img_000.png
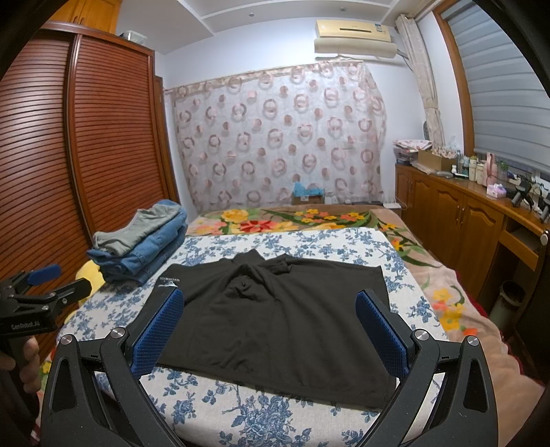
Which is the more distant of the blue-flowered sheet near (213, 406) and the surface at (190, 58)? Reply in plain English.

Of the two, the blue-flowered sheet near (213, 406) and the surface at (190, 58), the farther is the surface at (190, 58).

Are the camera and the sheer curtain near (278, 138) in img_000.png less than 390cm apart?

Yep.

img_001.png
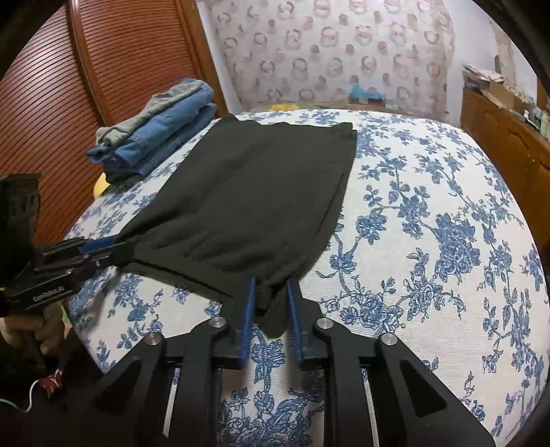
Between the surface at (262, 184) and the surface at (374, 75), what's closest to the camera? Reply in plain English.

For the surface at (262, 184) versus the surface at (374, 75), closer to the camera is the surface at (262, 184).

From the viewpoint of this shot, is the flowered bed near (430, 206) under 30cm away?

Yep.

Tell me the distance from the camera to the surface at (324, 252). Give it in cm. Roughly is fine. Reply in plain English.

The estimated depth of the surface at (324, 252) from the camera is 14cm.

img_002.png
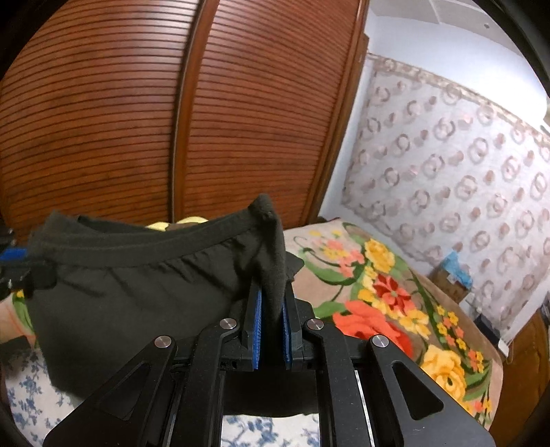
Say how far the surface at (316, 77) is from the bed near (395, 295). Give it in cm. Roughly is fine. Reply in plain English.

A string stretched from the surface at (316, 77) to the bed near (395, 295) would measure 99cm.

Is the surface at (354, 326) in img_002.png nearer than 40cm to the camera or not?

Nope.

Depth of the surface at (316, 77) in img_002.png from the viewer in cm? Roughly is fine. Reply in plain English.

Looking through the camera, the surface at (316, 77) in img_002.png is about 69cm away.

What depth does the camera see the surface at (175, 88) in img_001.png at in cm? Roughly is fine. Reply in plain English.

The surface at (175, 88) in img_001.png has a depth from the camera of 37cm.

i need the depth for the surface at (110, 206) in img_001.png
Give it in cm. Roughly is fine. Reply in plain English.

The surface at (110, 206) in img_001.png appears at a camera distance of 28cm.

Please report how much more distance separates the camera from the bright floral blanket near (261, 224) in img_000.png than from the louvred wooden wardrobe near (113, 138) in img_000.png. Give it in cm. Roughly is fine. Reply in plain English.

Along the optical axis, the bright floral blanket near (261, 224) in img_000.png is offset behind the louvred wooden wardrobe near (113, 138) in img_000.png by 54cm.

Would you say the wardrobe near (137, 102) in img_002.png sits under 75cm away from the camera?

Yep.

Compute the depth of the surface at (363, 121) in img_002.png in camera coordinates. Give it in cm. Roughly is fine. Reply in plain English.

Along the camera's viewing axis, the surface at (363, 121) in img_002.png is 161cm out.

